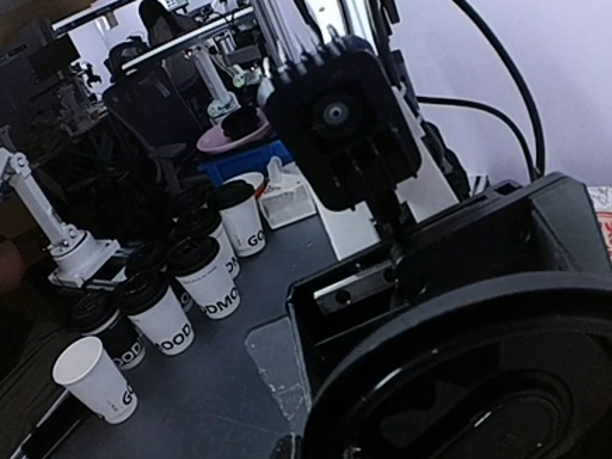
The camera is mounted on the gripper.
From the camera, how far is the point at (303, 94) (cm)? The point at (303, 94) sits about 13.6 centimetres away.
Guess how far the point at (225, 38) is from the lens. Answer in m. Estimated at 1.015 metres.
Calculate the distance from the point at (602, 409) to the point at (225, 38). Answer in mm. Roughly 1061 millimetres.
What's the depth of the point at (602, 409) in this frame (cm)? Around 9.8 centimetres.
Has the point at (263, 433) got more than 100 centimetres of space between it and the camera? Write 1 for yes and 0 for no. 0
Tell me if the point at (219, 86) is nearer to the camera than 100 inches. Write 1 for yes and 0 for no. 1
